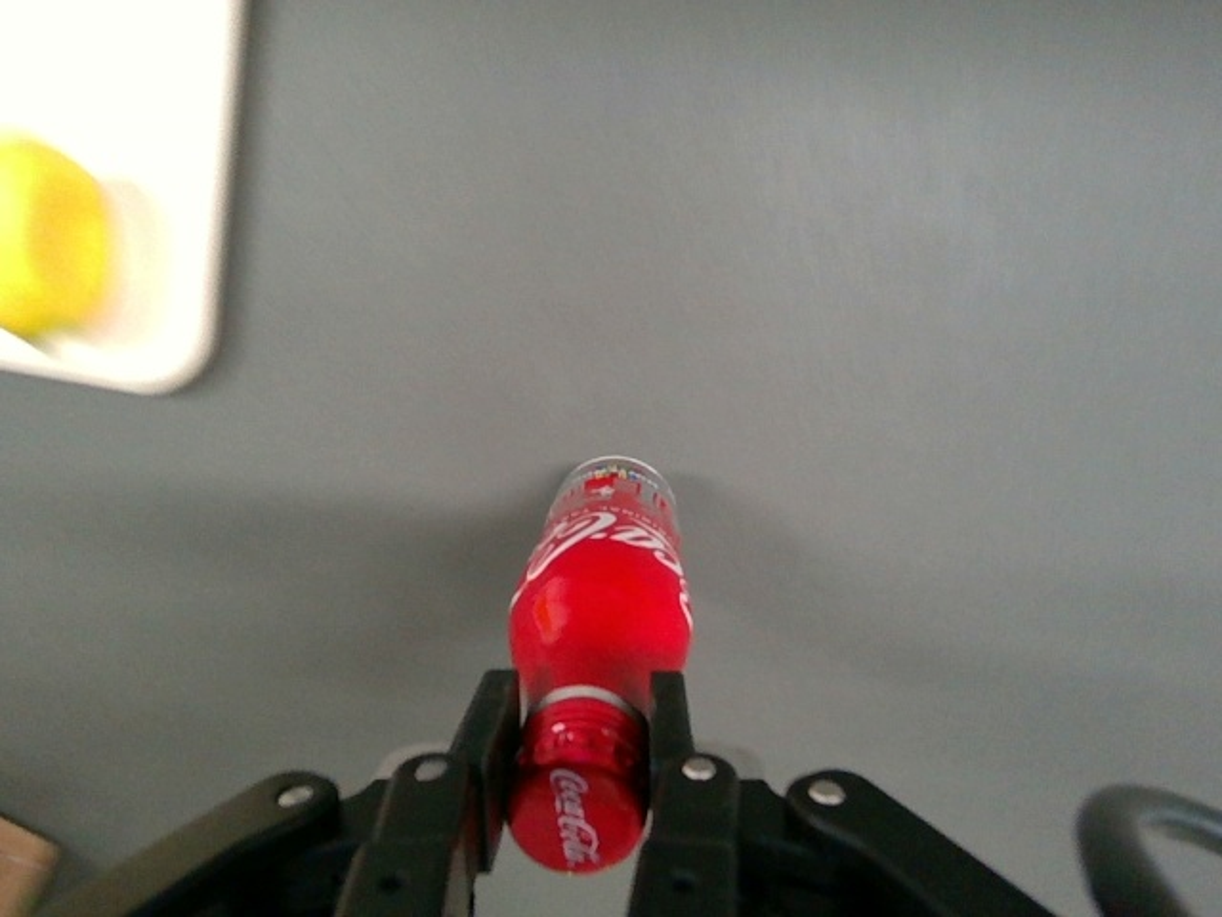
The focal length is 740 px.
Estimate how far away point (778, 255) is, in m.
0.34
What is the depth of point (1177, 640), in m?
0.36
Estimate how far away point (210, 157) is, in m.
0.34
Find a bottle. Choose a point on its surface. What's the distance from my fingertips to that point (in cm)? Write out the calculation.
Where the fingertips would meet: at (573, 712), depth ≈ 15.5 cm
Bottle: at (600, 610), depth ≈ 16.6 cm
Ahead = object depth - fingertip depth = 16.6 - 15.5 = 1.1 cm
Right of the fingertips ≈ 0.5 cm
Down from the fingertips ≈ -1.9 cm
Total distance = √(ahead² + right² + down²) = √(1.1² + 0.5² + (-1.9)²) = 2.3 cm
